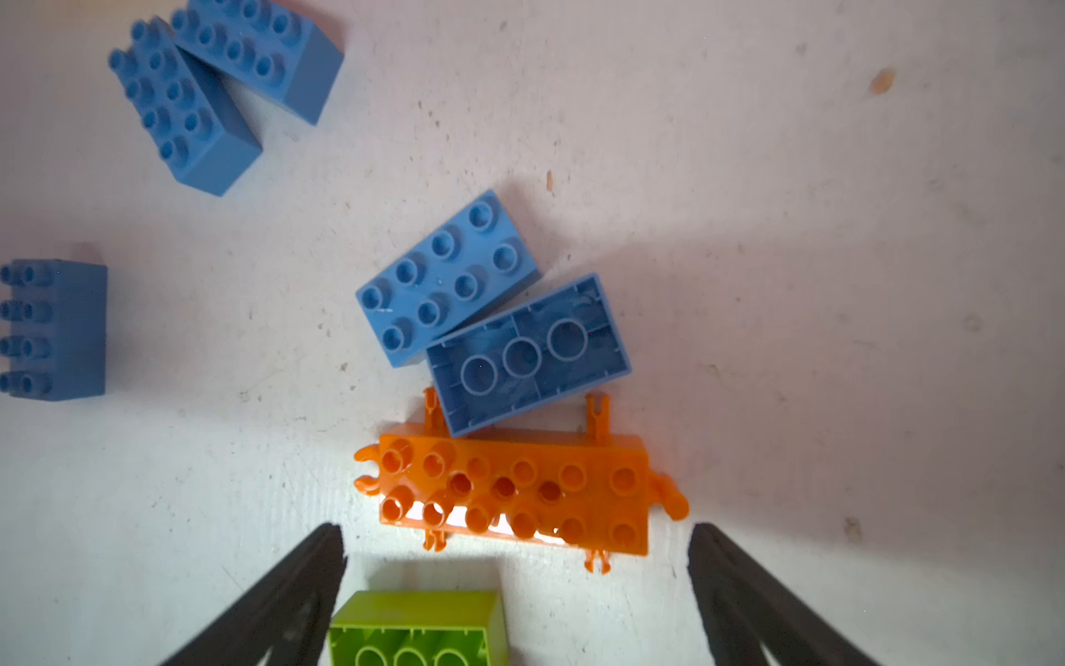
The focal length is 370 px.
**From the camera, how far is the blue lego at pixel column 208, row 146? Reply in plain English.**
About 16 cm from the camera.

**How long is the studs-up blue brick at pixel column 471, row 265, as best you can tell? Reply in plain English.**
I'd put the studs-up blue brick at pixel column 471, row 265 at 6 cm.

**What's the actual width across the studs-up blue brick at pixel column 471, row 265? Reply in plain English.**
Around 3 cm, I'd say.

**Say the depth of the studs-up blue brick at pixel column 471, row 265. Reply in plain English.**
About 13 cm.

